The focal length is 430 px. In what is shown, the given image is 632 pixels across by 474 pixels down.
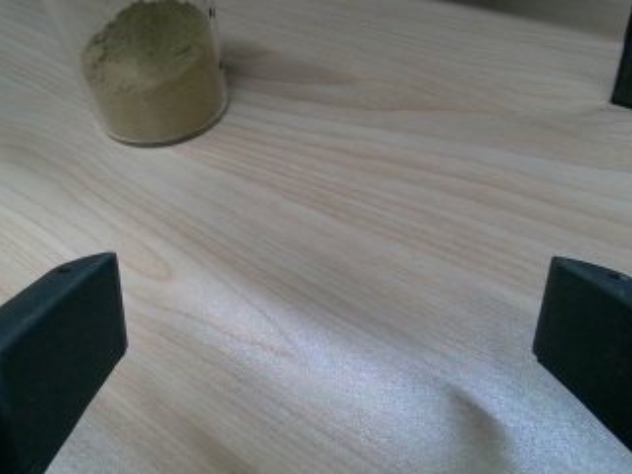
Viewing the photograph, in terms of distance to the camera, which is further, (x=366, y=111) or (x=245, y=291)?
(x=366, y=111)

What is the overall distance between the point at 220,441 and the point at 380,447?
0.107 feet

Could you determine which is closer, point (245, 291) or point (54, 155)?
point (245, 291)

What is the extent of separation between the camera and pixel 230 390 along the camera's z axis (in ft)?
0.307

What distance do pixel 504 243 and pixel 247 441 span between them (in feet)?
0.276

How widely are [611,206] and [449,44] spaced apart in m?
0.099

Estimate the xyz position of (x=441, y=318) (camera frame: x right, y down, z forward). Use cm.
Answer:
(3.0, 2.0, 10.6)

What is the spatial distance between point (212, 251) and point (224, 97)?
66mm

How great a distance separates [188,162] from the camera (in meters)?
0.140

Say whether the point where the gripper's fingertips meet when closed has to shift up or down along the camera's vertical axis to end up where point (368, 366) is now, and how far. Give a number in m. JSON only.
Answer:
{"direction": "down", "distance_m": 0.021}

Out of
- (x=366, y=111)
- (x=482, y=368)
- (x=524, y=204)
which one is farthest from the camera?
(x=366, y=111)

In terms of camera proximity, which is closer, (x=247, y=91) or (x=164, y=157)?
(x=164, y=157)

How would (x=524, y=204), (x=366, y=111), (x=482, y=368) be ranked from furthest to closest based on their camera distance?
(x=366, y=111) → (x=524, y=204) → (x=482, y=368)

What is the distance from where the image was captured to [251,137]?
149 millimetres

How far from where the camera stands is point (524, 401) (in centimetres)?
9.4

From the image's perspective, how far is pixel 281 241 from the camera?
0.120 meters

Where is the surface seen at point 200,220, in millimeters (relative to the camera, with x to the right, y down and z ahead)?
(-34, -5, 124)

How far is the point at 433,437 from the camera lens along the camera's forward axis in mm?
89

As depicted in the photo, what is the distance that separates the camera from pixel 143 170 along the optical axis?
13.8 centimetres

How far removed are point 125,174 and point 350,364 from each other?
9.4 centimetres

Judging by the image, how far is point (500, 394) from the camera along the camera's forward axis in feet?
0.311

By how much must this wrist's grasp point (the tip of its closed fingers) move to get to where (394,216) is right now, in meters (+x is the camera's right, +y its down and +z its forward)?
(0.021, -0.015, 0.014)

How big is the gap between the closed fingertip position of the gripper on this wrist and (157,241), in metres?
0.048

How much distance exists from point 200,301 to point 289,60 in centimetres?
11.8

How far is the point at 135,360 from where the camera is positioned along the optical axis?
0.097 metres

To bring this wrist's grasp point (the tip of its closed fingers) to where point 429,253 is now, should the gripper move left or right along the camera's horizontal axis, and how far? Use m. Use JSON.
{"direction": "right", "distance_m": 0.029}

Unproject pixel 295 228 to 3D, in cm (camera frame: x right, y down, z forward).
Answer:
(-0.6, -0.3, 12.3)
